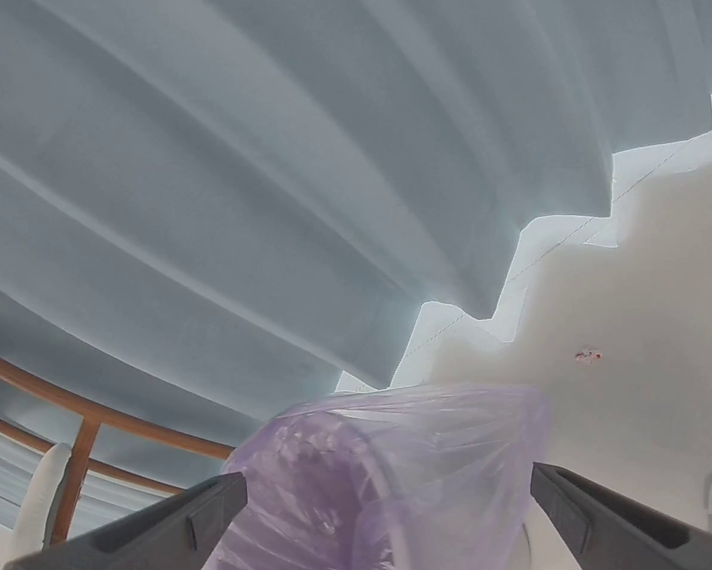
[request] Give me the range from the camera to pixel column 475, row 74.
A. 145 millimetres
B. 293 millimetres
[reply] B
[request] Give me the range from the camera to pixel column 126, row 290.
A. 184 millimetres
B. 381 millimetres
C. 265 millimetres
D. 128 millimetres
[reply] B
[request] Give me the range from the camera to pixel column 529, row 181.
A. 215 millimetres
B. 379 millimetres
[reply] B
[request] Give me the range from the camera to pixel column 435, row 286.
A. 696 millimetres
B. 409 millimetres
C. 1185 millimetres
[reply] B
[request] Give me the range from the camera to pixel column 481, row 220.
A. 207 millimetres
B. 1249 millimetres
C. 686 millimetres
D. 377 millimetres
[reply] D
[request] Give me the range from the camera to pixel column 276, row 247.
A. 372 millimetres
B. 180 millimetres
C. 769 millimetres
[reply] A
